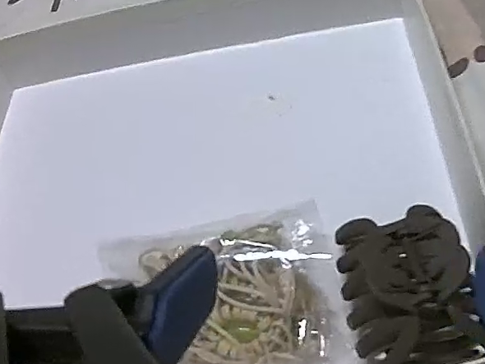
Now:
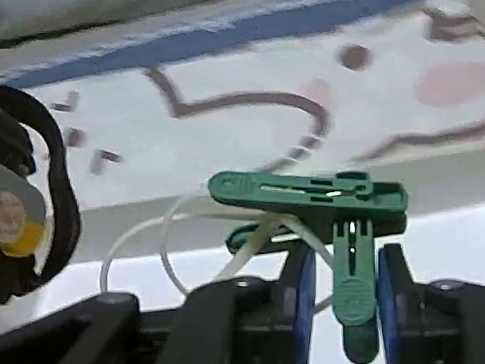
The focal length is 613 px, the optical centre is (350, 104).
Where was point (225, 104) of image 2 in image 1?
out of view
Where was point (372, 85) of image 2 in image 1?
out of view
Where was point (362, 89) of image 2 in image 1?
out of view
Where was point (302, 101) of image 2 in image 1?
out of view
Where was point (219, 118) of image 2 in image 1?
out of view
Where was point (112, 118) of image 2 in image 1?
out of view
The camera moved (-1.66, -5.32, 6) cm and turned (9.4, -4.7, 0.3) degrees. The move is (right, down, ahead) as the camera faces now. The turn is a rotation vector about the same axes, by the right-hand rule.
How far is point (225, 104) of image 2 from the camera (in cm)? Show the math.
In image 1: out of view, so can't triangulate
Depth ≈ 48.9 cm
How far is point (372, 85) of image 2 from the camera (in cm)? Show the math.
In image 1: out of view, so can't triangulate
Depth ≈ 48.8 cm
